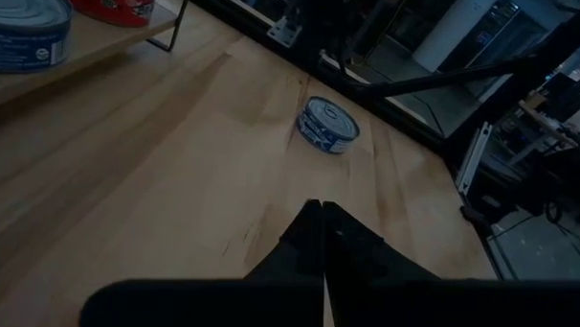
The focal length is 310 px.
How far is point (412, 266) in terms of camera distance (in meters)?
0.063

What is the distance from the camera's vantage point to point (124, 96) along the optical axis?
29.4cm

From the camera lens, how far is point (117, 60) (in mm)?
326

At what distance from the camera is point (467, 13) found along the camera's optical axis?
14.461 feet

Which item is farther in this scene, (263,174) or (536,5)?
(536,5)

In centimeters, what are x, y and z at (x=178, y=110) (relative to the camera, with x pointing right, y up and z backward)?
(-11.4, 5.4, -31.9)

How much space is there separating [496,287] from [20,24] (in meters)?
0.254

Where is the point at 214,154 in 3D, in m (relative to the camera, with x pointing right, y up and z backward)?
(-0.072, 0.008, -0.299)

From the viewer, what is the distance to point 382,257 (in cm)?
6.6

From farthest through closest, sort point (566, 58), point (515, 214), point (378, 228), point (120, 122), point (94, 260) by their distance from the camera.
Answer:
point (515, 214) → point (566, 58) → point (378, 228) → point (120, 122) → point (94, 260)

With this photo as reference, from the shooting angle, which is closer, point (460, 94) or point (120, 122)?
point (120, 122)

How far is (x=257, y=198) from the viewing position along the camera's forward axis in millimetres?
286

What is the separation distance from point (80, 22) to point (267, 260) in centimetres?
30.0

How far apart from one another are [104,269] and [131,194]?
0.195 feet

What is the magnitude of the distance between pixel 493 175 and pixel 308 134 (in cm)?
50.2

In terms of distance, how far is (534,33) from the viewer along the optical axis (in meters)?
4.291

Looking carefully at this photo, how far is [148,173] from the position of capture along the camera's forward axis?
24.6 cm

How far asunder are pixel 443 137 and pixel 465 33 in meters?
4.797

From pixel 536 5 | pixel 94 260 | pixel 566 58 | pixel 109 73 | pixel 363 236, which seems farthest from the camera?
pixel 536 5

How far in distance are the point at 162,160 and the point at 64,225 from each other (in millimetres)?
89

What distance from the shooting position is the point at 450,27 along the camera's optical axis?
4.565 metres

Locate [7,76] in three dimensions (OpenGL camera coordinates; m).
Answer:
(-0.173, 0.053, -0.192)

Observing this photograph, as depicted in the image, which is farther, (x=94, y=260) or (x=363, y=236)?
(x=94, y=260)
